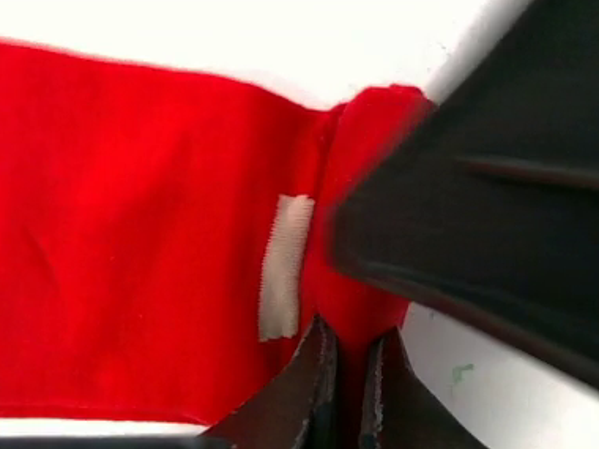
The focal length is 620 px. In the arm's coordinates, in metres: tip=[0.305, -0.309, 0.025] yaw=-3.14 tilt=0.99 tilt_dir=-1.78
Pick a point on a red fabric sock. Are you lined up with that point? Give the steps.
Red fabric sock: at (82, 205)
Spot straight below the gripper: (356, 332)
Gap right in the image ≈ -0.064 m
Gap up in the image ≈ 0.028 m
Image right, in the arm's axes = (cos(yaw), sin(yaw)) = (cos(-3.14), sin(-3.14)) = (-1.000, -0.002)
Image up, in the arm's axes = (-sin(yaw), cos(yaw)) = (0.002, -1.000)
Move = gap right × image right + gap up × image up = -0.064 × (-1.000, -0.002) + 0.028 × (0.002, -1.000) = (0.064, -0.028) m
New position = tip + move = (0.305, -0.309) + (0.064, -0.028) = (0.369, -0.337) m
Length of the move = √(0.064² + (-0.028)²) = 0.070 m
Lined up (within 0.02 m)? 0.070 ≥ 0.02, so no
